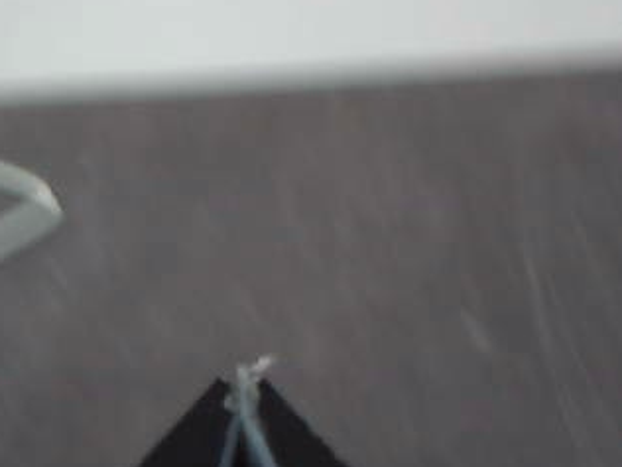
Taking the surface at (563, 152) as the closer one, how much farther is the surface at (292, 105)?
[1] 35 mm
[2] 106 mm
[3] 61 mm
Answer: [2]
Taking the surface at (465, 251) as the closer one, how much farther is the surface at (298, 190)?
[1] 38 mm
[2] 74 mm
Answer: [2]
Taking the surface at (406, 237) as the closer one, how much farther is the surface at (463, 6)?
[1] 249 mm
[2] 161 mm
Answer: [1]
how far away is the surface at (292, 105) from the surface at (406, 237)
[1] 455 mm
[2] 235 mm
[3] 881 mm
[4] 122 mm
Answer: [2]
